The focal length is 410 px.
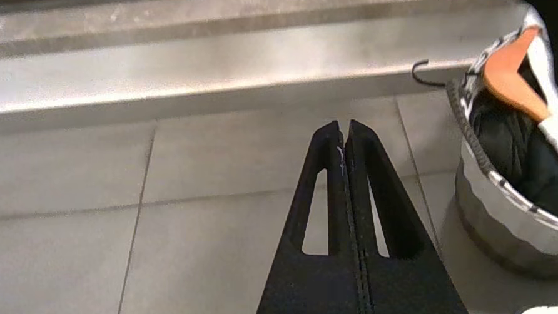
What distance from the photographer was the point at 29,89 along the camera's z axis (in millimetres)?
948

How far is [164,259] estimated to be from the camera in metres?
0.798

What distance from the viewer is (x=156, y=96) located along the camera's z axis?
37.94 inches

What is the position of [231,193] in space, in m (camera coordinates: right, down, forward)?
(-0.095, 0.075, 0.871)

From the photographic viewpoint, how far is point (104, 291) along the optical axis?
0.777 meters

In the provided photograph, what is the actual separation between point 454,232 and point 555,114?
323mm

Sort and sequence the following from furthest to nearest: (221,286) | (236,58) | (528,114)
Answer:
(236,58), (221,286), (528,114)

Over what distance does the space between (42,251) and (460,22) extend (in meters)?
0.971

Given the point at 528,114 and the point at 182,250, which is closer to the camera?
the point at 528,114

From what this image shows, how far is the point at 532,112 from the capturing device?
50.5 centimetres

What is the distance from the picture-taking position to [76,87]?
37.35 inches

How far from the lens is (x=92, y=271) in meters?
0.804

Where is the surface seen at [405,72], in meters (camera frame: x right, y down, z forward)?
(0.295, -0.197, 0.920)

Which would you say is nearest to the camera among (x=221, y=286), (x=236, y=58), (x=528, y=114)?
(x=528, y=114)

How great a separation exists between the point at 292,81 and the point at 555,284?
65.2 centimetres

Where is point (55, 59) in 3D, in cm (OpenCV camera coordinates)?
(-45.8, -20.4, 87.6)

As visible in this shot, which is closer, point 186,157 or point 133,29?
point 133,29

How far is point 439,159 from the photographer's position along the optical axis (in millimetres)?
855

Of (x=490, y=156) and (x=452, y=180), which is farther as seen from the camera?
(x=452, y=180)

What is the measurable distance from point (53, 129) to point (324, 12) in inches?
28.29

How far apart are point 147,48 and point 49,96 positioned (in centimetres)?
28.8

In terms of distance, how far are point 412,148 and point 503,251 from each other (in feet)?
1.042

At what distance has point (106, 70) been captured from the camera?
90.7cm
